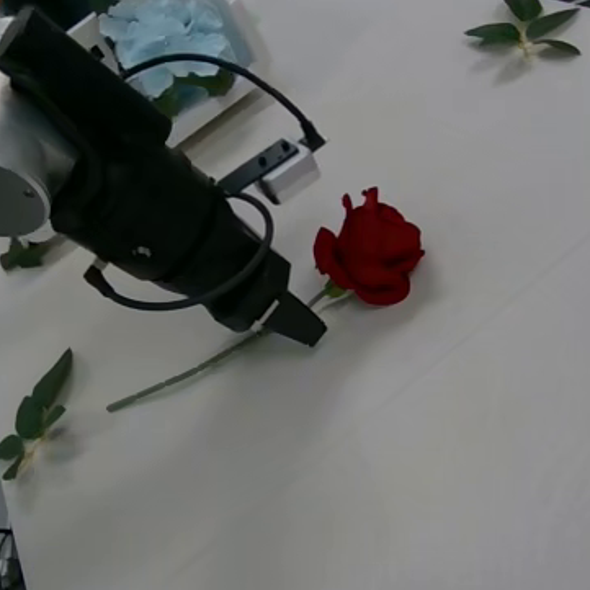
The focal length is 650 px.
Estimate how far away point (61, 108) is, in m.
0.350
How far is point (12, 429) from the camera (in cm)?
61.9
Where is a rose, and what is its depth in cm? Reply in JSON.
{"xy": [376, 252], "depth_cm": 49.3}
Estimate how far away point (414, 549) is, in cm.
39.3
